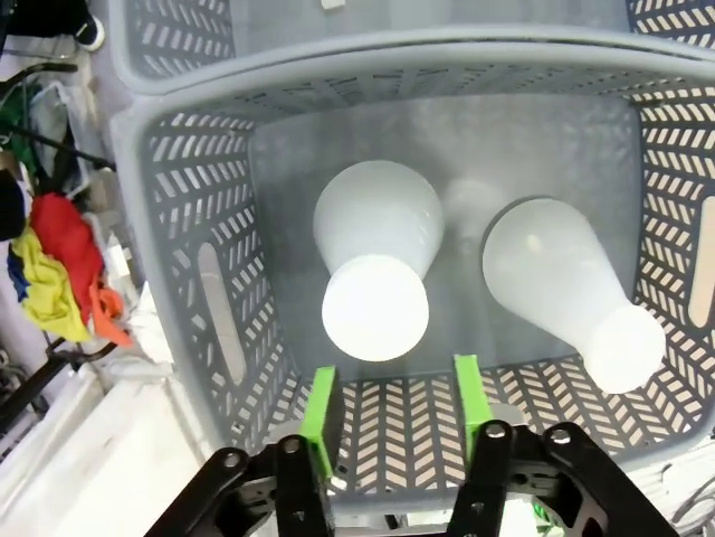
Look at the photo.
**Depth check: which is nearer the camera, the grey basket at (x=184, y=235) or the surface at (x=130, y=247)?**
The grey basket at (x=184, y=235).

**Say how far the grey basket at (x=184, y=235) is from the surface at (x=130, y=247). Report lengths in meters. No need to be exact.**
1.27m.

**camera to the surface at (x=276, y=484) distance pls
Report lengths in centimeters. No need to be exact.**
9cm.

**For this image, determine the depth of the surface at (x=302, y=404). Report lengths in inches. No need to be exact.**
12in.

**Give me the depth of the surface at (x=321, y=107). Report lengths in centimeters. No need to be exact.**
22cm.

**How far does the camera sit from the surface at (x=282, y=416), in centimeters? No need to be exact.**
27cm.

